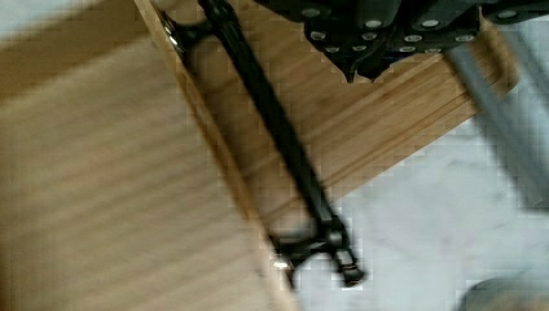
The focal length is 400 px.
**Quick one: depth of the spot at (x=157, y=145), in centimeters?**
41.3 cm.

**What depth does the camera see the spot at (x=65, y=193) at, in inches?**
16.1 in.

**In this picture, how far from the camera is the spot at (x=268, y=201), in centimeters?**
40.8 cm.

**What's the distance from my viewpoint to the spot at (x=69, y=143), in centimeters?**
41.7 cm.

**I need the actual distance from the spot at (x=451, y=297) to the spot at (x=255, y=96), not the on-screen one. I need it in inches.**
10.9 in.

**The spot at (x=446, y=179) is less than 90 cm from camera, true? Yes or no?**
Yes.

